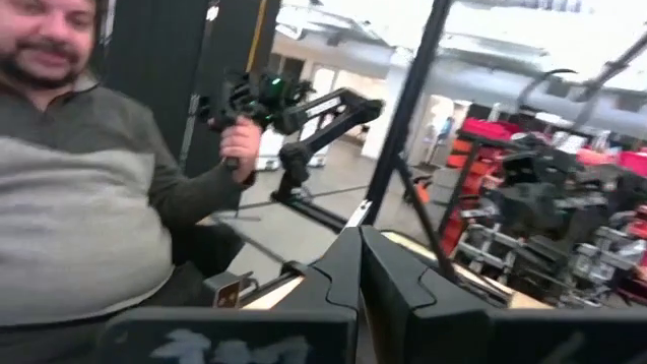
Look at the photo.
(1) Which one's nearer, the spot at (439, 207) or the person seen at (90, 202)? Reply in plain English.
Solution: That would be the person seen at (90, 202).
(2) which one closer to camera, the spot at (331, 73) or the spot at (125, 306)? Reply in plain English.
Solution: The spot at (125, 306), I think.
(3) How far is the person seen at (90, 202) located from the spot at (125, 306)? Reply in plain English.
Solution: It comes to 0.6 feet.
(4) How far does the spot at (179, 38) sit from the spot at (331, 73)? Reply in plain English.
Solution: I get 10.5 feet.
(5) How far is the spot at (149, 294) away from the spot at (371, 139)? Reply in plain English.
Solution: Around 13.9 feet.
(6) Find the depth of the spot at (371, 139). Reply in plain English.
Solution: 15.3 feet or so.
(7) What is the true 3D distance from the spot at (439, 207) to the spot at (68, 194)? Reply in plain English.
Solution: roughly 7.8 feet
